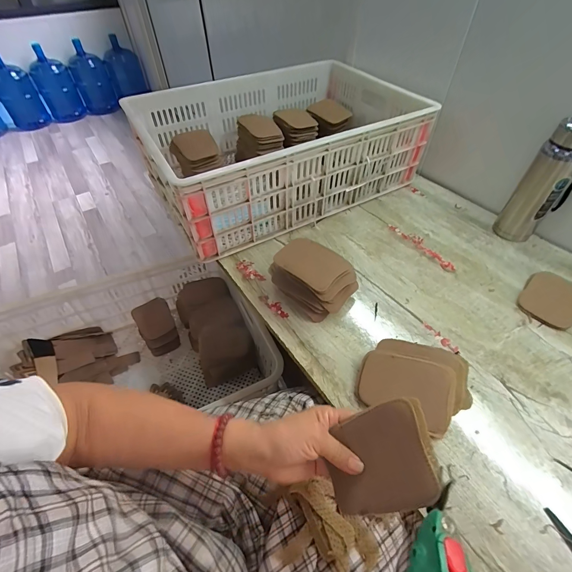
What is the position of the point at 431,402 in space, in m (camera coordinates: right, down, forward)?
(0.197, 0.158, 0.413)

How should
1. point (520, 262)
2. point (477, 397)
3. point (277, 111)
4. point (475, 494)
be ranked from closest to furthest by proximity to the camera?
point (475, 494)
point (477, 397)
point (520, 262)
point (277, 111)

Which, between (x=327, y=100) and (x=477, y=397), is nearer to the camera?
(x=477, y=397)

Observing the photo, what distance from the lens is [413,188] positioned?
0.80 metres

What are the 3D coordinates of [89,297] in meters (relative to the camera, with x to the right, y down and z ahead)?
(-0.516, 0.030, 0.798)

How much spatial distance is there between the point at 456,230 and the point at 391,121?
0.914 ft

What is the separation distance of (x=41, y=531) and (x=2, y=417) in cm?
9.7

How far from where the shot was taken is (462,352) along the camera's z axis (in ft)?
1.59

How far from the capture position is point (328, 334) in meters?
0.51

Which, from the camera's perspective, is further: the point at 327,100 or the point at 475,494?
the point at 327,100

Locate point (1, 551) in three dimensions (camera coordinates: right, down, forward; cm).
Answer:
(-12.9, 12.0, 13.8)

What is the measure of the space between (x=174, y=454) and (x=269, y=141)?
0.76 m

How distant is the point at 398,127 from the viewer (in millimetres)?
650

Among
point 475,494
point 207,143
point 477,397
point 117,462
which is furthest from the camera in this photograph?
point 207,143

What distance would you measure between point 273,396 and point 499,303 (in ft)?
1.44

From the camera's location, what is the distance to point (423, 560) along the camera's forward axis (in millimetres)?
211

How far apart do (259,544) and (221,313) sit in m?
0.56

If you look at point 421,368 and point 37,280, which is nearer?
point 421,368

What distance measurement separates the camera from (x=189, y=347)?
887mm

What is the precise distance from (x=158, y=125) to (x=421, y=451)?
2.897ft

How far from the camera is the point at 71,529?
0.18 m

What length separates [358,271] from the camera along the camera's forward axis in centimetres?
60.6

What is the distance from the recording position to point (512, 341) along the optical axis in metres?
0.50
